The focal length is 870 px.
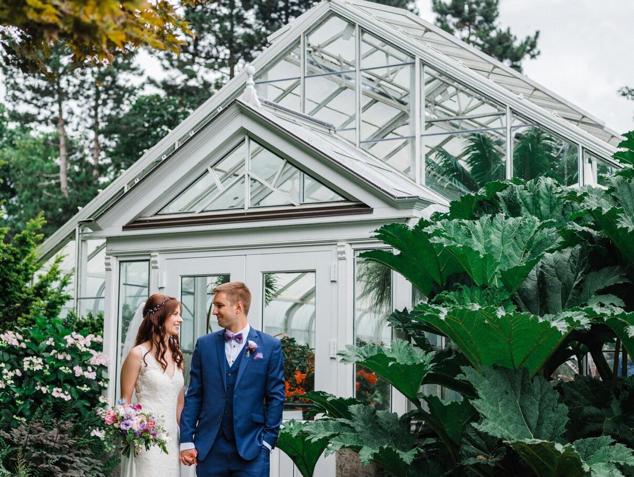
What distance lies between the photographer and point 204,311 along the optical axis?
26.0ft

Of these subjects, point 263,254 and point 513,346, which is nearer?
point 513,346

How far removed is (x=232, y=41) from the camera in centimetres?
2458

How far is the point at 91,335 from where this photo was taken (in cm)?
907

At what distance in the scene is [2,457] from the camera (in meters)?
7.26

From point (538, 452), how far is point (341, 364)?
2.81 m

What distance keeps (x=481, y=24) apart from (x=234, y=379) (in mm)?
21685

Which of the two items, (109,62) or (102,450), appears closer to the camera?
(109,62)

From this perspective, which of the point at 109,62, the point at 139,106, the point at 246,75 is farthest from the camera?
the point at 139,106

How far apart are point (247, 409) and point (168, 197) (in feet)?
10.9

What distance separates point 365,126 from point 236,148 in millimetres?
2644

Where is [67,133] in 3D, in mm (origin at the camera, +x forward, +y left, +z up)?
(27848, 8052, 3378)

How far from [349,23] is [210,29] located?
577 inches

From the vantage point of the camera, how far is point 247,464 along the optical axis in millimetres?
5220

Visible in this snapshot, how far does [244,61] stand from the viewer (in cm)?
2473

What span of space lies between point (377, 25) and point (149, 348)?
224 inches

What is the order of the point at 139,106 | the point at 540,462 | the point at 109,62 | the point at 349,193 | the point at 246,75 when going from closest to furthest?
1. the point at 109,62
2. the point at 540,462
3. the point at 349,193
4. the point at 246,75
5. the point at 139,106

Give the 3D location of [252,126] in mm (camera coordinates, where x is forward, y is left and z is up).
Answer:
(7788, 579, 1010)

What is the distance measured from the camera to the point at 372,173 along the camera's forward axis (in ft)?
26.2

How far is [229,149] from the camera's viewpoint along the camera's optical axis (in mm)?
7953

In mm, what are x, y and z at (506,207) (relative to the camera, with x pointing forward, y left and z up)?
(6345, -1387, 229)

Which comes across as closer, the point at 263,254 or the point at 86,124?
the point at 263,254

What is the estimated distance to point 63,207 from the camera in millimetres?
23790
